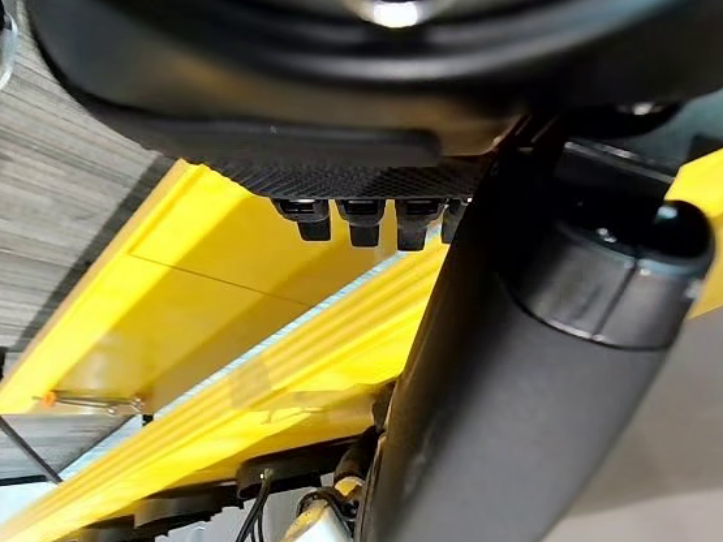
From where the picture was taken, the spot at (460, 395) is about 7.1 cm away.
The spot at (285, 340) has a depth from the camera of 37.0 cm.
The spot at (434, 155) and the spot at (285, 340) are 33.0 cm apart.
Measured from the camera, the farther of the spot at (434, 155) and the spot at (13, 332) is the spot at (13, 332).
